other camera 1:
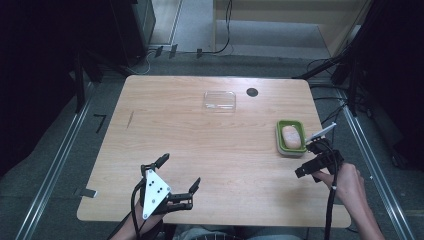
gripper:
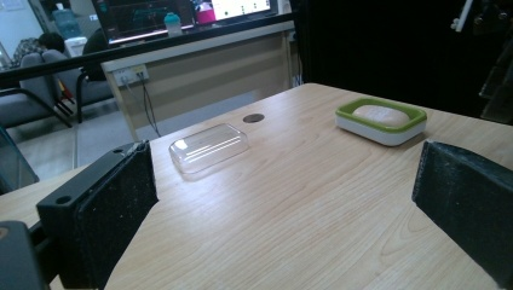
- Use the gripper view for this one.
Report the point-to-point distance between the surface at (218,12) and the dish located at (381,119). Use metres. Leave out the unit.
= 1.68
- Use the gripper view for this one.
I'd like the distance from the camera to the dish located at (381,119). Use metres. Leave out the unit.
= 0.43
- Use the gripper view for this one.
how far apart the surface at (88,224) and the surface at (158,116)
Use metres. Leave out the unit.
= 1.65
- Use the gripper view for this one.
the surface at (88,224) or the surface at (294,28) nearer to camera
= surface at (88,224)
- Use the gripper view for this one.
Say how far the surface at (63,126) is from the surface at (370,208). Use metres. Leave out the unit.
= 3.68
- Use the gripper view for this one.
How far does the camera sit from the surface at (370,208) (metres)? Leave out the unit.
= 0.31
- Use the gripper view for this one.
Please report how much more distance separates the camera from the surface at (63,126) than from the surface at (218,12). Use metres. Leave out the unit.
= 1.28
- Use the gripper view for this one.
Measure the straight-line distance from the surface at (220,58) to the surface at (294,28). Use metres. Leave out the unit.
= 0.51
